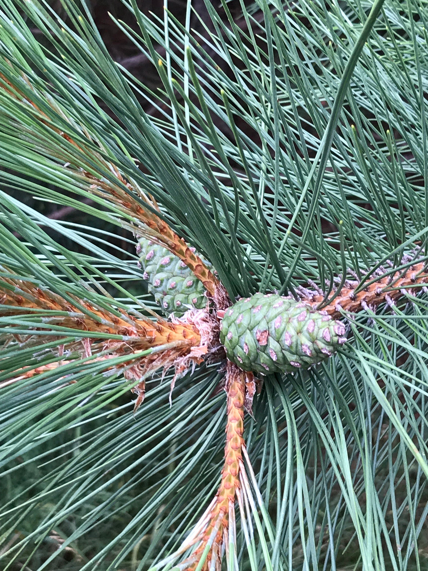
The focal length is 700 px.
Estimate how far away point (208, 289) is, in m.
0.33
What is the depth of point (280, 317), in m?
0.29
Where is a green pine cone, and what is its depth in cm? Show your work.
Location: (278, 334)
Edges: (221, 331), (345, 338)
Size in the image = sqrt((345 - 221)^2 + (338 - 331)^2) = 124 px
Real size ≈ 5.2 cm
Depth = focal length * real size / size in the image = 700 * 5.2 / 124 = 29.4 cm
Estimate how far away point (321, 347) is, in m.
0.28
